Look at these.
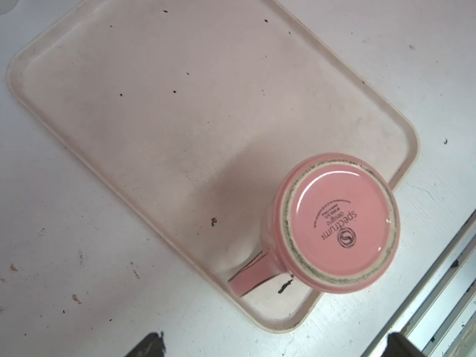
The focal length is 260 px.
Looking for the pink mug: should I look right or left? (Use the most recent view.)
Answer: right
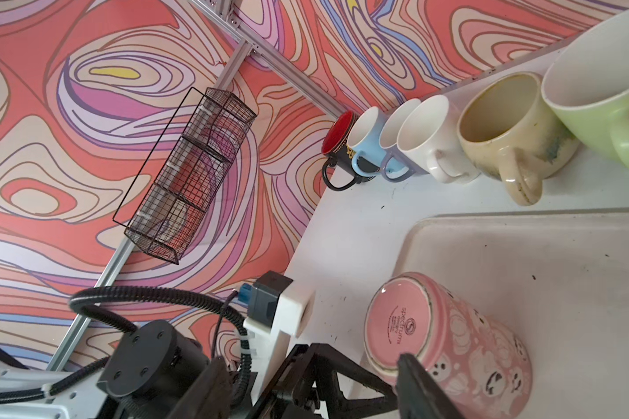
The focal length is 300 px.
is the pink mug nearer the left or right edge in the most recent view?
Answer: right
